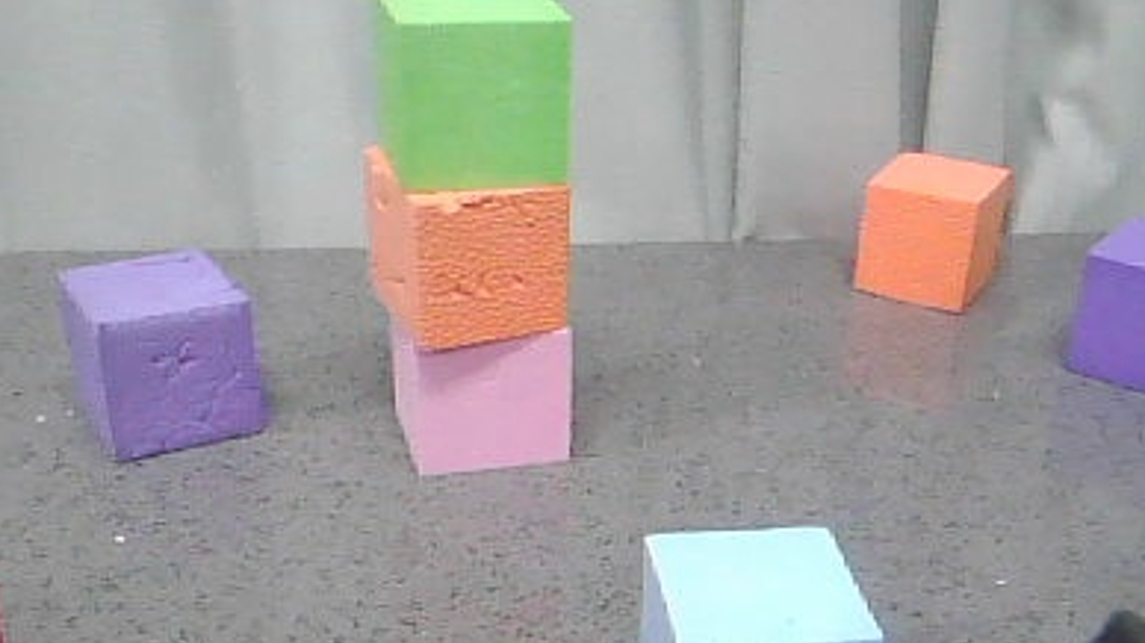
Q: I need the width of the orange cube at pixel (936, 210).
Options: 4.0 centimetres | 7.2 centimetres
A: 7.2 centimetres
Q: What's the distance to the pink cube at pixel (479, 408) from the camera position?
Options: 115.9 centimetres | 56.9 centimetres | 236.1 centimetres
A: 56.9 centimetres
